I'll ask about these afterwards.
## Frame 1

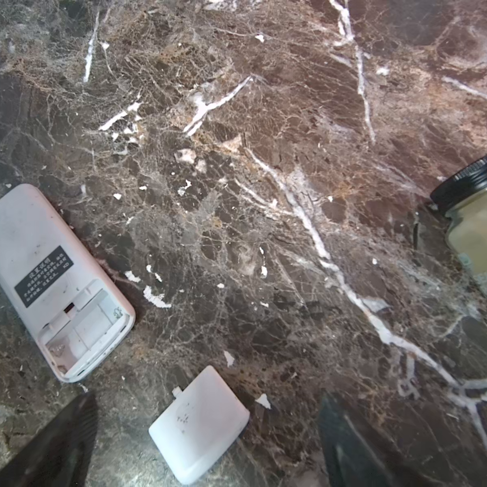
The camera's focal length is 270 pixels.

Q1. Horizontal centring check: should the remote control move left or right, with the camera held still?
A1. right

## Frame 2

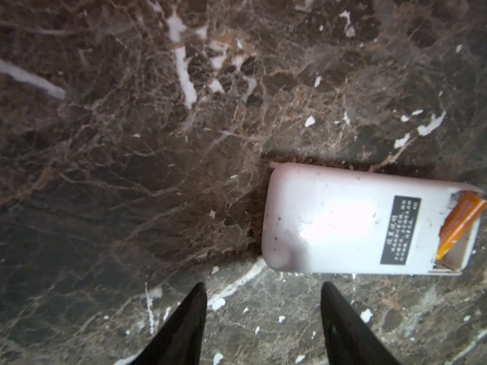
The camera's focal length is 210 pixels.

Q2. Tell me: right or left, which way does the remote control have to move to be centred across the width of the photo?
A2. left

